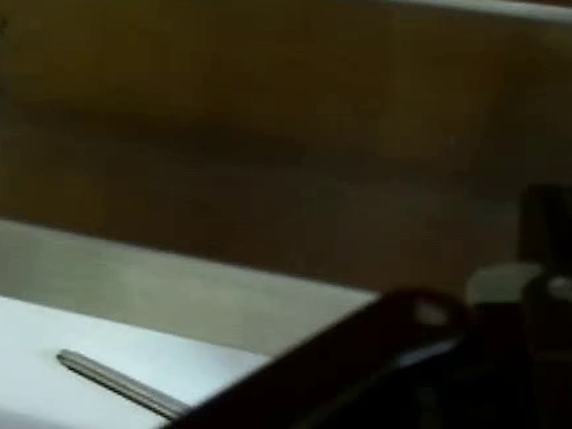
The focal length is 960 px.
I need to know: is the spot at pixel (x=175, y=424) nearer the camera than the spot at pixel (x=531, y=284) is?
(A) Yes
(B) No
A
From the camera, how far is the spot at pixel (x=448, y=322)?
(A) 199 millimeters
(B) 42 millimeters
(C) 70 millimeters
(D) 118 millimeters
D
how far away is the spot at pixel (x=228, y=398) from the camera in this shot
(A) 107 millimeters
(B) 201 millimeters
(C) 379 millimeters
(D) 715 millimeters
A
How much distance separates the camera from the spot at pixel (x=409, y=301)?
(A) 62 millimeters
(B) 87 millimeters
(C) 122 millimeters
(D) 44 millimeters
C
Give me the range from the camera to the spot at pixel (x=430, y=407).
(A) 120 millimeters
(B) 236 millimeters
A
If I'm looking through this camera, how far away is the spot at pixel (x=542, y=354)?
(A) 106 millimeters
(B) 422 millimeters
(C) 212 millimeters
A
